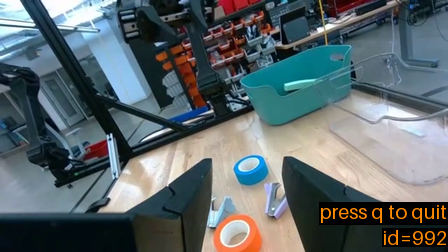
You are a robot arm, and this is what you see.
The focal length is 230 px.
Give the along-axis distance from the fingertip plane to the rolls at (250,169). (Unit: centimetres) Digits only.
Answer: 30.2
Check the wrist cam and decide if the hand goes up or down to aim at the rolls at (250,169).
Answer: down
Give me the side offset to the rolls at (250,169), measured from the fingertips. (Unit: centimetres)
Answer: 3.8 to the right
